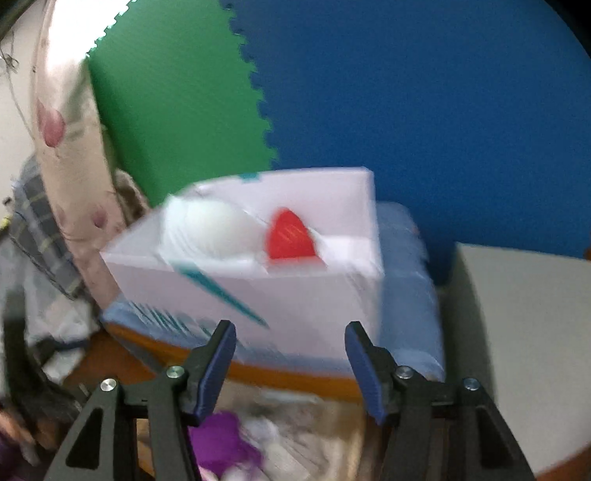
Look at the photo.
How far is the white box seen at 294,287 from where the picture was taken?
approx. 15.3 cm
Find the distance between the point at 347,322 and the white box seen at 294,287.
approx. 4.9 cm
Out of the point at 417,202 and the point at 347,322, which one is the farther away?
the point at 417,202
